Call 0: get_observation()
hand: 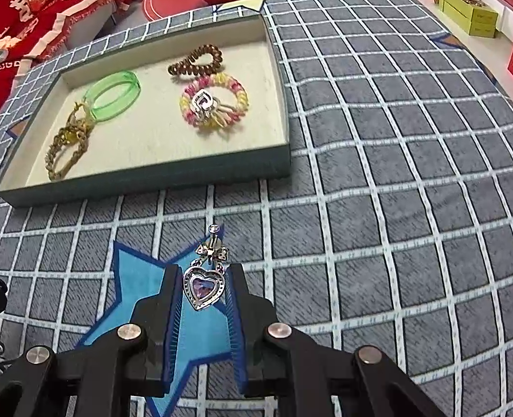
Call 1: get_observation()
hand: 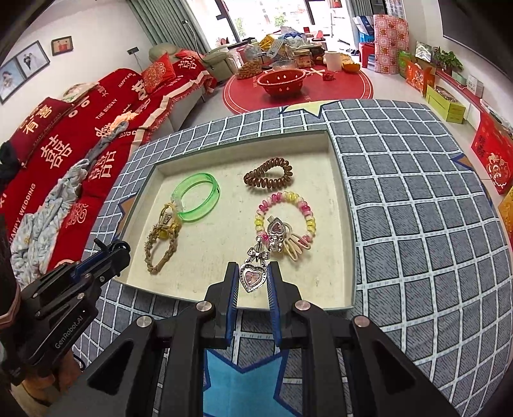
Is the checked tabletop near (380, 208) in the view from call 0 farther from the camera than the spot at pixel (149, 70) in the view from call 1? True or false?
False.
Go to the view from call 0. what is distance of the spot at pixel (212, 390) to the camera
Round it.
15 cm.
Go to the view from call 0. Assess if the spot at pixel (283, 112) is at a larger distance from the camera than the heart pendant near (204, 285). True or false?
True.
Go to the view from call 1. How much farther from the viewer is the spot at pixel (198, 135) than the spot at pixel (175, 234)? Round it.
15 cm.
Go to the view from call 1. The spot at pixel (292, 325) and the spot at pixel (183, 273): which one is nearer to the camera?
The spot at pixel (292, 325).
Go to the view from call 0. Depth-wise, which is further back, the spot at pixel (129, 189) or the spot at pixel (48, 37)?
The spot at pixel (48, 37).
